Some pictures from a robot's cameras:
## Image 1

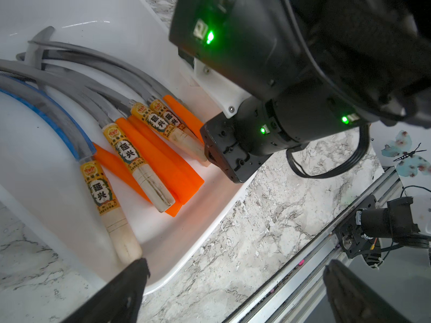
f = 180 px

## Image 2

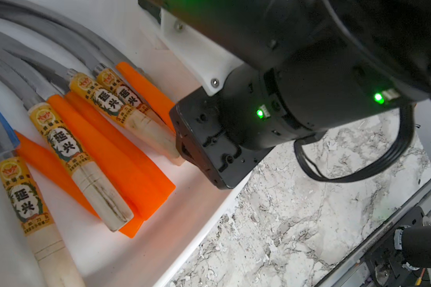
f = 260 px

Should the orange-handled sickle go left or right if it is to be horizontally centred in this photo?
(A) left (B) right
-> (B)
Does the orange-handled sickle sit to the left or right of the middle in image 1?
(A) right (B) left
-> (B)
